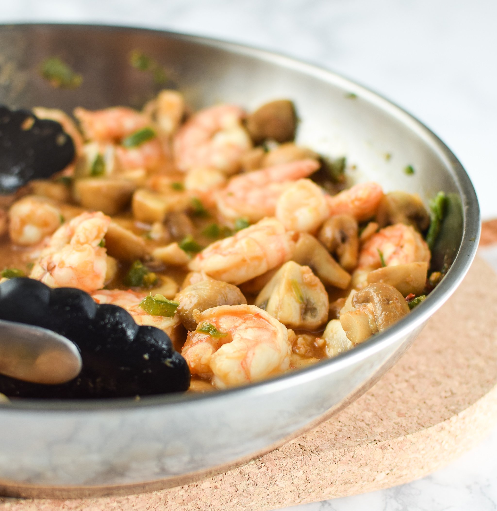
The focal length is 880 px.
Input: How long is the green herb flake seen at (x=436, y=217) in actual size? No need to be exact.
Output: 1 in
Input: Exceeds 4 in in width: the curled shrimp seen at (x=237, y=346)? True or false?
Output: False
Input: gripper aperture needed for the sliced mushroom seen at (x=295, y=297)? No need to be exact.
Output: 1 in
